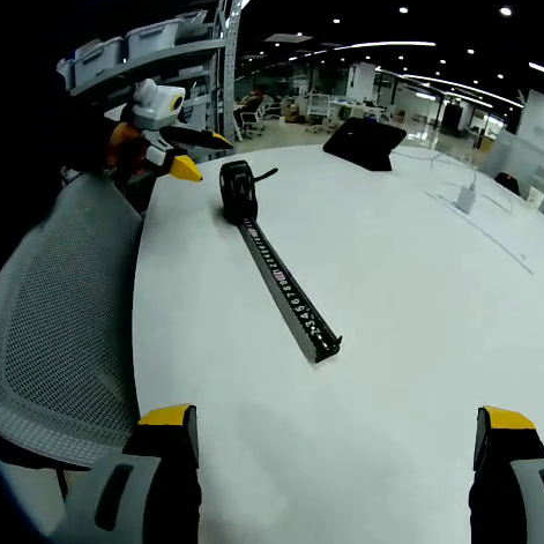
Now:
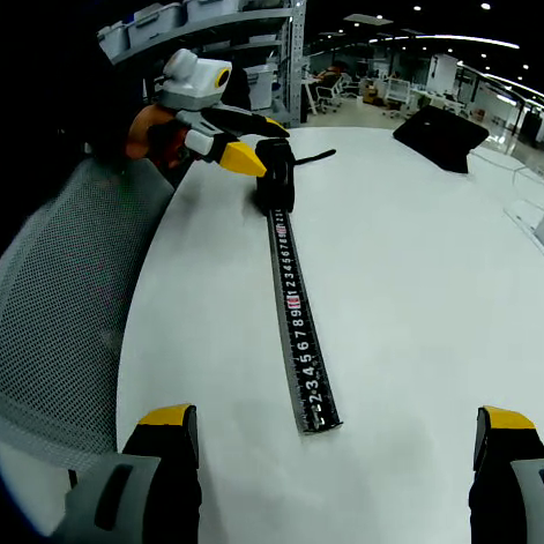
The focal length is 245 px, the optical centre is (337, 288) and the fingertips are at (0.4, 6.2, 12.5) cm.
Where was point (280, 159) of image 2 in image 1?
[244, 176]
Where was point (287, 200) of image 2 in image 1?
[251, 211]
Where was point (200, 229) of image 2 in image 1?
[181, 241]
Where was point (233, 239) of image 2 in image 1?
[213, 249]
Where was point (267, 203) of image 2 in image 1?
[235, 216]
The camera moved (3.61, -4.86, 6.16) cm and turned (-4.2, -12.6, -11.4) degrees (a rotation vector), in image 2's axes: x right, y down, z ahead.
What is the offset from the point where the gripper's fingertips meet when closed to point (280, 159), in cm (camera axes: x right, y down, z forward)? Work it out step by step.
In image 1: (244, 176)
Lens distortion: too large to triangulate
Depth by eye: about 25.6 cm
Right of the camera: about -6.7 cm
Down from the camera: about -15.2 cm
Offset = (right, down, depth) - fingertips = (-6.7, -15.2, 25.6) - (0.4, 6.2, 12.5) = (-7.1, -21.4, 13.1) cm
Is that point where the fingertips would close? no
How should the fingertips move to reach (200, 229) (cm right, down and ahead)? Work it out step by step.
In image 1: (181, 241)
Lens distortion: too large to triangulate
Depth by eye: about 26.6 cm
Right of the camera: about -17.1 cm
Down from the camera: about -7.4 cm
Offset = (right, down, depth) - fingertips = (-17.1, -7.4, 26.6) - (0.4, 6.2, 12.5) = (-17.5, -13.6, 14.1) cm
Is that point where the fingertips would close? no
